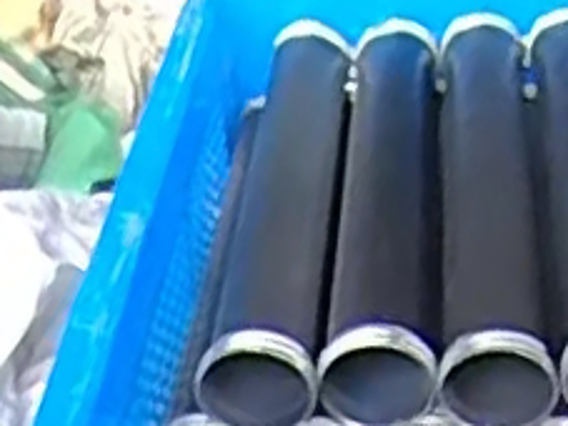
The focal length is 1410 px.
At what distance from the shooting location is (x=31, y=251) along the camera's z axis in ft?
3.273

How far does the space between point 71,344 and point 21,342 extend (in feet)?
1.336

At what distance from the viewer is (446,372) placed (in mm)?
682

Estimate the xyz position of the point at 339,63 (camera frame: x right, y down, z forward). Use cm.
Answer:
(3.7, -10.1, 95.2)

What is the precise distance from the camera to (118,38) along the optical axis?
1696 mm

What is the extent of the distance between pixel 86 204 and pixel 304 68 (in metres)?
0.303

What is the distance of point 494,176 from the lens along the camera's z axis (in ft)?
2.814

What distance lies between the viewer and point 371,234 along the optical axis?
0.744m

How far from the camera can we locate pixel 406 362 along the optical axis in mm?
683

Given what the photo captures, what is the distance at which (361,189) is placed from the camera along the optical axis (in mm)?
743

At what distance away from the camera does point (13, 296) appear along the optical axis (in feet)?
3.326

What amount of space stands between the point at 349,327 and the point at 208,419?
3.38 inches

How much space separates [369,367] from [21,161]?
27.63 inches

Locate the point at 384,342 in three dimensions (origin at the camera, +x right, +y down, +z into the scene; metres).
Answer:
(0.048, 0.062, 0.672)

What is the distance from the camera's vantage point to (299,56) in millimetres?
936

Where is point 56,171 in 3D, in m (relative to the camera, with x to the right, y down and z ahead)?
(-0.219, -0.040, 1.368)
